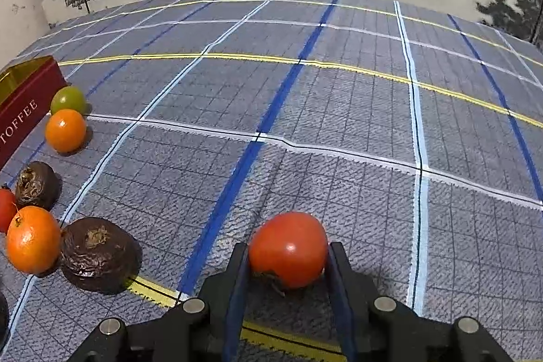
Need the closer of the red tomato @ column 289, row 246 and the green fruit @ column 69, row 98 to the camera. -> The red tomato is nearer the lens.
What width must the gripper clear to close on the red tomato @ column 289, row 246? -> 2.9 cm wide.
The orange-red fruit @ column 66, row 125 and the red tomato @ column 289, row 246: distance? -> About 19.1 cm.
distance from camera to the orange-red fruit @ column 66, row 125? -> Depth: 16.5 cm.
